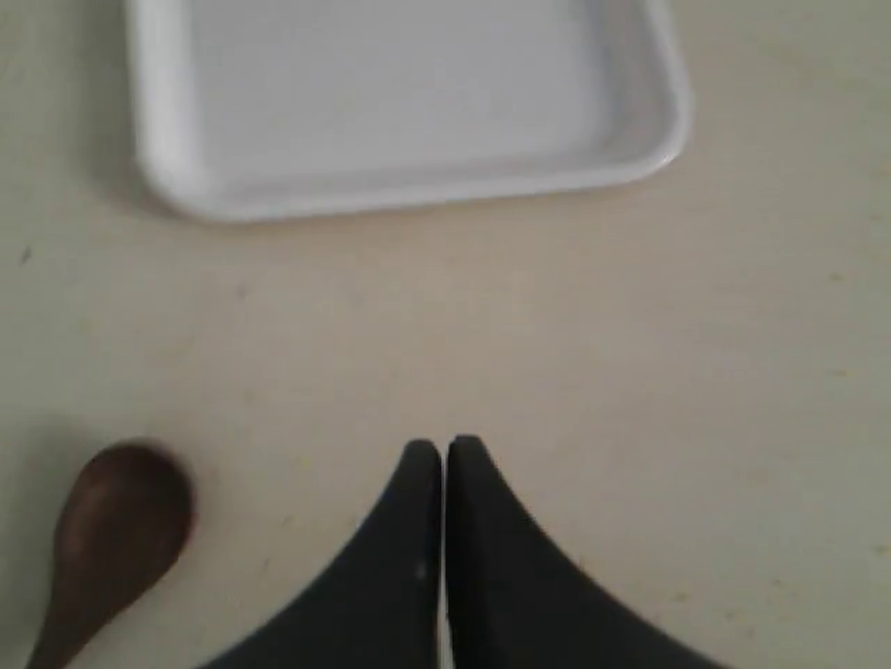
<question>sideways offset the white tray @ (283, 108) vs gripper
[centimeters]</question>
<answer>Left 5.6 centimeters.</answer>
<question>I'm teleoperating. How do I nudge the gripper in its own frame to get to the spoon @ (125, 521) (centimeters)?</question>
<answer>Left 9.3 centimeters / down 6.0 centimeters / forward 7.0 centimeters.</answer>
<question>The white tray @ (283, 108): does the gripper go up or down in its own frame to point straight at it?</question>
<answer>Up.</answer>
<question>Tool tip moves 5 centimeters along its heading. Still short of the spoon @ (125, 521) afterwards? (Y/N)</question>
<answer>Y.</answer>
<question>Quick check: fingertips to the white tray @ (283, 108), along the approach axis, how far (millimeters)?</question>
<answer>~162 millimeters.</answer>
